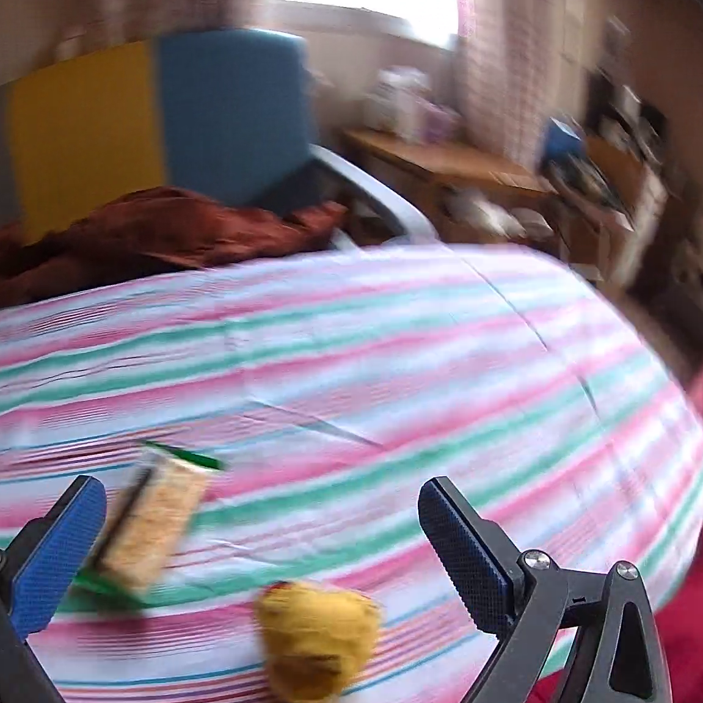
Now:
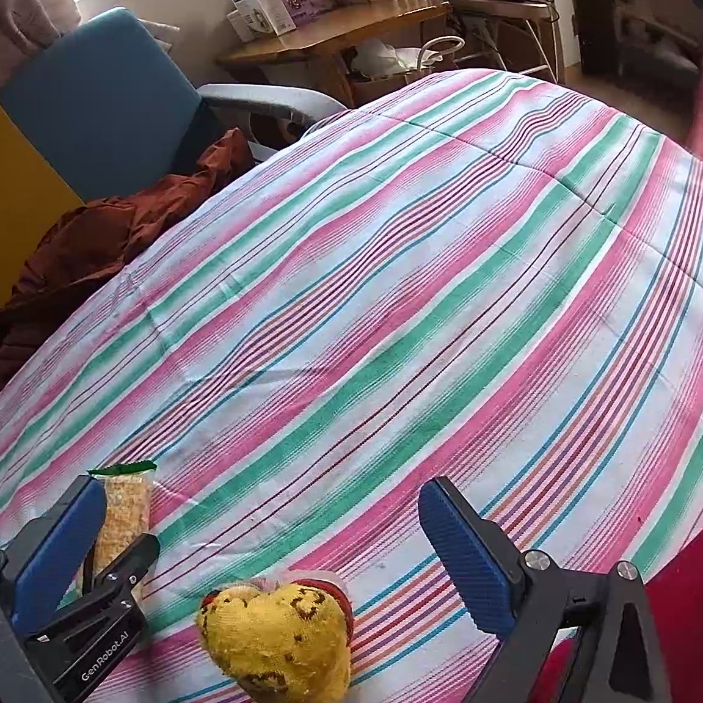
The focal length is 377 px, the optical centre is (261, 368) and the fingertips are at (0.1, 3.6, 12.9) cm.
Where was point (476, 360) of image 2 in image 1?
[486, 483]
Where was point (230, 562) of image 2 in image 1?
[252, 567]
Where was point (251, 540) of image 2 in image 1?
[278, 554]
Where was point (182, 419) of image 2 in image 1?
[239, 429]
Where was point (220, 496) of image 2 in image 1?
[257, 508]
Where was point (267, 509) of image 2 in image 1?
[300, 533]
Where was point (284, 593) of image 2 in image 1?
[347, 594]
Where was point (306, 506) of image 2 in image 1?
[334, 542]
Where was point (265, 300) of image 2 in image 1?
[341, 368]
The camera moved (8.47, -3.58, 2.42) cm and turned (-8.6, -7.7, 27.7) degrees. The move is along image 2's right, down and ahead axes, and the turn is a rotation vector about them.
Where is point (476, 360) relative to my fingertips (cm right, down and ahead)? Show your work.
Same point in image 1: (486, 483)
Lens distortion: too large to triangulate
Depth: about 18.0 cm
Right of the camera: about 11.7 cm
Down from the camera: about -0.5 cm
From the fingertips = (right, down, depth) - fingertips = (11.7, -0.5, 18.0) - (0.1, 3.6, 12.9) = (11.6, -4.1, 5.1) cm
Between the fingers? no
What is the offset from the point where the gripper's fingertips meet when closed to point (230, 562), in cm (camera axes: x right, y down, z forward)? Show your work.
Same point in image 1: (252, 567)
Lens distortion: too large to triangulate
Depth: about 18.5 cm
Right of the camera: about -1.7 cm
Down from the camera: about 10.6 cm
From the fingertips = (right, down, depth) - fingertips = (-1.7, 10.6, 18.5) - (0.1, 3.6, 12.9) = (-1.8, 7.0, 5.6) cm
Between the fingers? no
